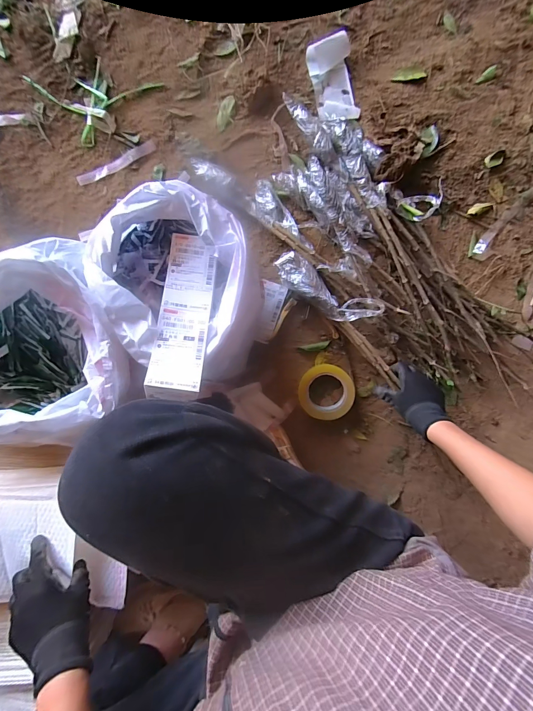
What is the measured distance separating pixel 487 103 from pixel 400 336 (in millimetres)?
487

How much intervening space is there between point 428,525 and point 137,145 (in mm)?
1029

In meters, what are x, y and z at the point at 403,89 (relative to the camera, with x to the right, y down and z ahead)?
(0.275, -0.536, 0.651)

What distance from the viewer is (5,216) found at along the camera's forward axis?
2.143ft

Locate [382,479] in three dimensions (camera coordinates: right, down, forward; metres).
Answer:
(0.256, 0.272, 0.711)

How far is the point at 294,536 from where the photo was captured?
30.5 cm

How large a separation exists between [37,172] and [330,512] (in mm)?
819

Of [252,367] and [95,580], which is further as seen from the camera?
[252,367]

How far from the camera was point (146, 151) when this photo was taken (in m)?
0.678

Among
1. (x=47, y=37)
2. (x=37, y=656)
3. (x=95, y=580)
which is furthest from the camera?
(x=47, y=37)

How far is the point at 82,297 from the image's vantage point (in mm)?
469

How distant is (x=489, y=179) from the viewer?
2.132 feet

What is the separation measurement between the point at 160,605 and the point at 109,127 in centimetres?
100.0

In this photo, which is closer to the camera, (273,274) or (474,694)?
(474,694)

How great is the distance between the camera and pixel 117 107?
659 millimetres

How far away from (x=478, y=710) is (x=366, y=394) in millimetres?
557

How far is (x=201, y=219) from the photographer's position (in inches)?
20.06

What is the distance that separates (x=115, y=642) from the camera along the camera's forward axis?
0.597 meters

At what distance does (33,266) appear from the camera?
1.443 ft

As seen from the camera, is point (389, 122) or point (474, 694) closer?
point (474, 694)

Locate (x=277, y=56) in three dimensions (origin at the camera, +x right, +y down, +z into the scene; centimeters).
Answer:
(2.2, -60.7, 65.6)

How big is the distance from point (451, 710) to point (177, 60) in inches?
38.23

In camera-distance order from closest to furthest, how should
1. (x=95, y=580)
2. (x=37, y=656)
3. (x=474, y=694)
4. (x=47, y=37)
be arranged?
1. (x=474, y=694)
2. (x=37, y=656)
3. (x=95, y=580)
4. (x=47, y=37)
